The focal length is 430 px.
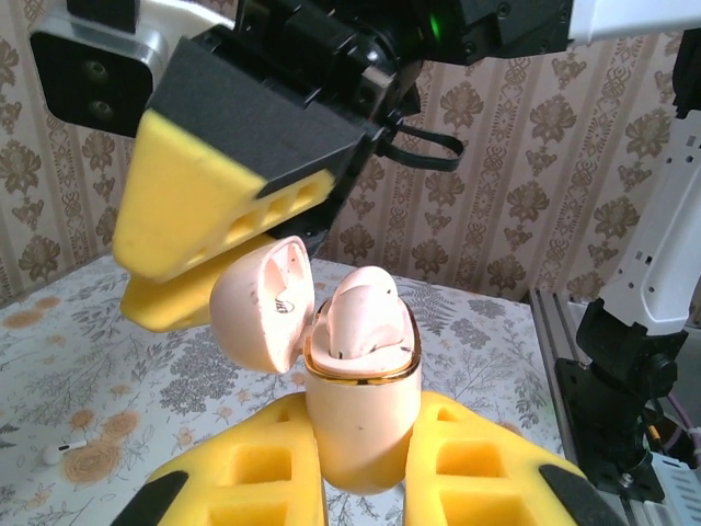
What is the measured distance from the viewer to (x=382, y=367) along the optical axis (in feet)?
0.235

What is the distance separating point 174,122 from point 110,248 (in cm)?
76.2

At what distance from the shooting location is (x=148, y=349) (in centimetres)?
51.5

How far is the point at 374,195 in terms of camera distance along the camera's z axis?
77.7cm

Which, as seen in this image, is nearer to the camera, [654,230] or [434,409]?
[434,409]

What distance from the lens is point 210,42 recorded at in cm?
13.4

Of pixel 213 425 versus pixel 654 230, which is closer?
pixel 654 230

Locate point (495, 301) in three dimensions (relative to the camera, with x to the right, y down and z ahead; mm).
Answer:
(238, 64, 719)

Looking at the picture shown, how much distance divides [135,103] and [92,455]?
350mm

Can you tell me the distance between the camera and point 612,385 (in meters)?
0.450

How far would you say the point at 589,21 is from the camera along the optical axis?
9.02 inches

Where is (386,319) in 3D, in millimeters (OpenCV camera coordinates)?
(6, 10, 77)

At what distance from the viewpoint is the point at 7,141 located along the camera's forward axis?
1.815 ft

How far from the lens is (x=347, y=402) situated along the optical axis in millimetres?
70

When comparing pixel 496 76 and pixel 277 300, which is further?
pixel 496 76

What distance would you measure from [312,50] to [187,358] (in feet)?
1.496

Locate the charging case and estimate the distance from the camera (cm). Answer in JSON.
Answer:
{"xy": [362, 406], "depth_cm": 7.0}
